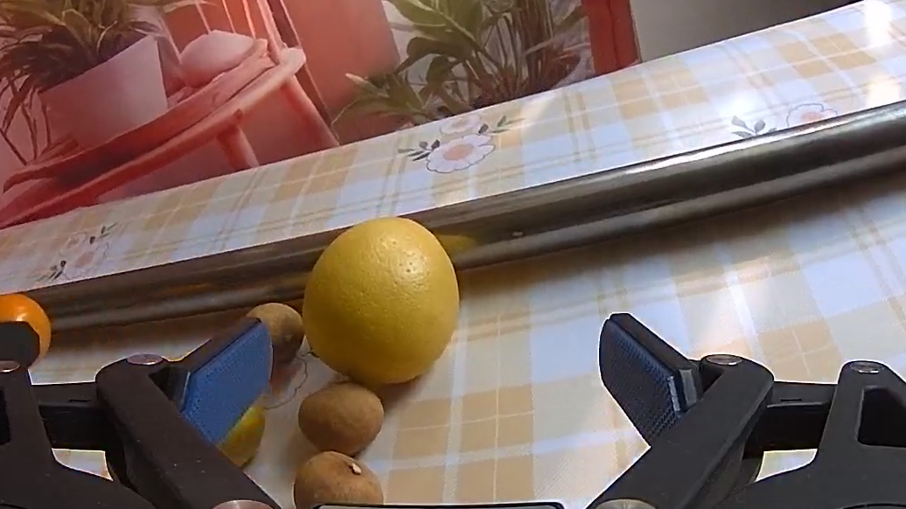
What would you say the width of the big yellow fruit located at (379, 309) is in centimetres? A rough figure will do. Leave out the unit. 5
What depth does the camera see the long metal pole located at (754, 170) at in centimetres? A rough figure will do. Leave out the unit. 23
